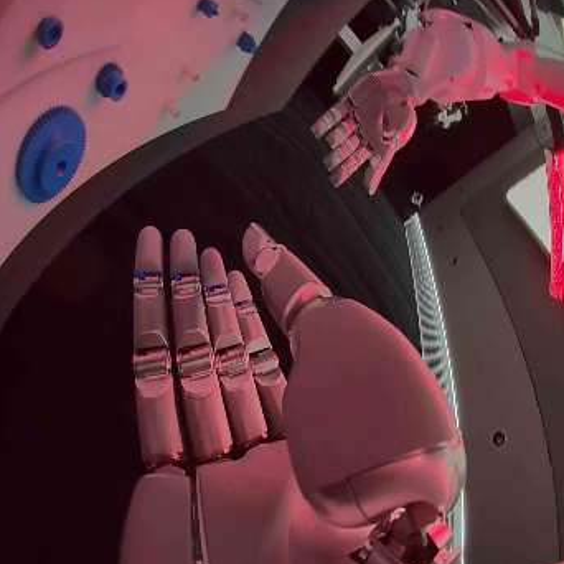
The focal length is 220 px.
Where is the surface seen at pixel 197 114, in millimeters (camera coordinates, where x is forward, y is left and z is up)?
(283, 127, 195)

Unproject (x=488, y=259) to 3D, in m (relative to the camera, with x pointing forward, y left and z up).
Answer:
(1.311, -1.678, 0.193)

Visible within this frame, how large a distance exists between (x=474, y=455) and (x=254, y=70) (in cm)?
159.2

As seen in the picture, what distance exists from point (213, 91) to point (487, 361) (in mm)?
1662

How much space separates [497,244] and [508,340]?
786mm

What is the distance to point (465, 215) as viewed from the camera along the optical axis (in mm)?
1767

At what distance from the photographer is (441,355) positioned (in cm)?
124.7

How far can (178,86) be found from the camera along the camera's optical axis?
0.669 feet

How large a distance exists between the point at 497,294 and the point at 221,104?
1.855 metres

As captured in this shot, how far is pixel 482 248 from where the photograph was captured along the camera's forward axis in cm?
141.9

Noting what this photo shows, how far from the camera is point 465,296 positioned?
4.380 ft

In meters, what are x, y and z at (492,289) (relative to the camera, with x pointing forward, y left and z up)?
(1.174, -1.550, -0.005)

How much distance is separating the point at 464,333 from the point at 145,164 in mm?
1778

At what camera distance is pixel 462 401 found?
0.973 m

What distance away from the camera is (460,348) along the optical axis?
1.159 m

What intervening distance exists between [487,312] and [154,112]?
185.4 centimetres

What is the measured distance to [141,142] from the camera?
0.212 metres

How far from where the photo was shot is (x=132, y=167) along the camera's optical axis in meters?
0.235
